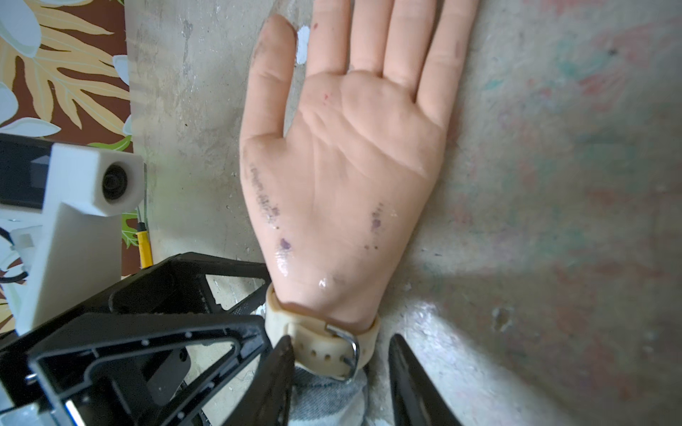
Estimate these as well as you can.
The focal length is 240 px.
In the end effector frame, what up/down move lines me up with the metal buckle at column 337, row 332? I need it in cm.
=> 0.7 centimetres up.
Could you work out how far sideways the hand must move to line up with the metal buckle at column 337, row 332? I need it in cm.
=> 0.1 centimetres to the left.
